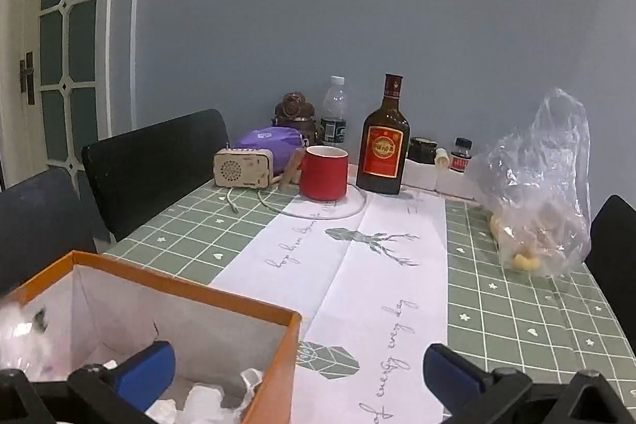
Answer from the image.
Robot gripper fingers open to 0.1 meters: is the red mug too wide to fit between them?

no

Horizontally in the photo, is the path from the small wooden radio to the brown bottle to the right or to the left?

right

